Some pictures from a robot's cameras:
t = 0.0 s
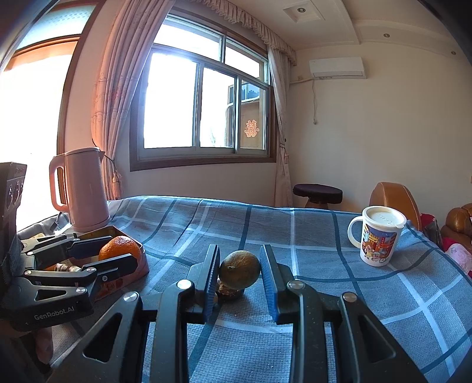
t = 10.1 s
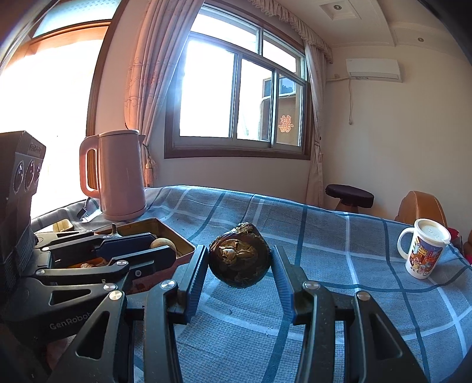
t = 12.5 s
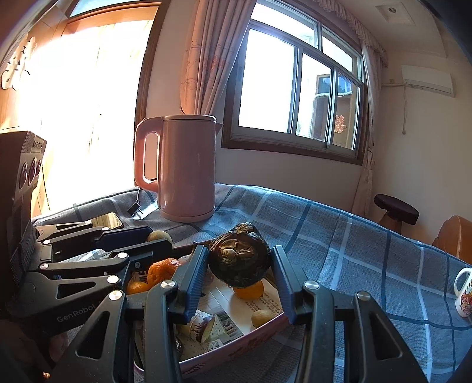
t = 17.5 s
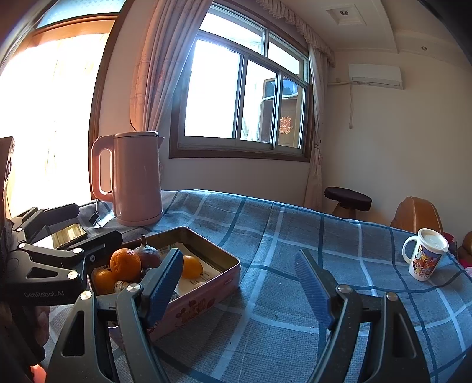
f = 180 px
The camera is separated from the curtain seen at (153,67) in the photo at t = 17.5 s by 0.74 metres.
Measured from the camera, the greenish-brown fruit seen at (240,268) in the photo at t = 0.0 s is 0.11 metres away.
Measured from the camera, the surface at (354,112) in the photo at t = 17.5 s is 1.85 metres away.
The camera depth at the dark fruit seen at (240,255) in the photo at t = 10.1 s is 0.11 metres.
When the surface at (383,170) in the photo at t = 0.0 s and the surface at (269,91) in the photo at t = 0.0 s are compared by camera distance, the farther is the surface at (269,91) in the photo at t = 0.0 s.
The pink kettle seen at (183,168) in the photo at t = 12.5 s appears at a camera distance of 0.36 metres.
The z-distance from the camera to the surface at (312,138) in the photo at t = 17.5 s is 2.16 metres.
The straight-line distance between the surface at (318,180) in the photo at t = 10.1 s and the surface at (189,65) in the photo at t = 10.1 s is 1.99 metres.
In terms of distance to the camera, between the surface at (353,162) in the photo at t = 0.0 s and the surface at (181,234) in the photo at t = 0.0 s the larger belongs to the surface at (353,162) in the photo at t = 0.0 s.
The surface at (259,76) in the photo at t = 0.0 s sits 2.06 metres from the camera.
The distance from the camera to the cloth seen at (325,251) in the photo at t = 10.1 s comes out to 0.32 metres.
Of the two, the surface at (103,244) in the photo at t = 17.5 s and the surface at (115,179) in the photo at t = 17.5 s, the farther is the surface at (115,179) in the photo at t = 17.5 s.
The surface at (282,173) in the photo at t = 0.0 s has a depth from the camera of 2.36 metres.
